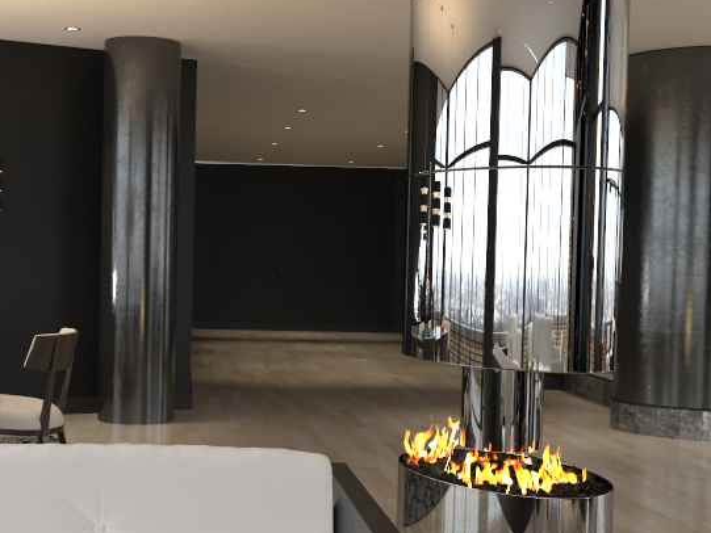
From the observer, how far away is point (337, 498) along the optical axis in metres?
2.38

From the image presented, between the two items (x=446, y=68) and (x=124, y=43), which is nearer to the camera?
(x=446, y=68)

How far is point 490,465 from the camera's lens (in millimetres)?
3620

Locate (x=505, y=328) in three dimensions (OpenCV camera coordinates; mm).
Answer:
(434, 183, 3439)

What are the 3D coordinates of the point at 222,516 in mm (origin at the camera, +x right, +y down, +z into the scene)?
(-270, 511, 2342)

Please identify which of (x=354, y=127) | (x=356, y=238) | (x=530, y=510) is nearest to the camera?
(x=530, y=510)

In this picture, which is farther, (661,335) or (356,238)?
(356,238)

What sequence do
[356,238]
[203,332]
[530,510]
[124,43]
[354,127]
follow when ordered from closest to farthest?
1. [530,510]
2. [124,43]
3. [354,127]
4. [203,332]
5. [356,238]

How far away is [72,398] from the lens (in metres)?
8.50

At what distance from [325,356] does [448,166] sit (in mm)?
10855

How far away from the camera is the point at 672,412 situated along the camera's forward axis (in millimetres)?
8346

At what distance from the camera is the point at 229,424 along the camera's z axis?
825 centimetres

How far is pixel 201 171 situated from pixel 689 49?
38.2 feet

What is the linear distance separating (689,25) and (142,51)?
362 cm

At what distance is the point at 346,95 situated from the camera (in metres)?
10.9

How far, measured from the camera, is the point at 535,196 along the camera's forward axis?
340cm

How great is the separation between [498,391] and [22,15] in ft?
16.2

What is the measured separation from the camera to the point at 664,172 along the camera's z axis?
8406 millimetres

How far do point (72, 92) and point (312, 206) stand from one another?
1082cm

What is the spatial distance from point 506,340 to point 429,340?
31cm

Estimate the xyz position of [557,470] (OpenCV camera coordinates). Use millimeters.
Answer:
(600, 610, 3512)

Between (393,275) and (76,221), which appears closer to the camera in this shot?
(76,221)

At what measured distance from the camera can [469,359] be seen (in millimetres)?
3510
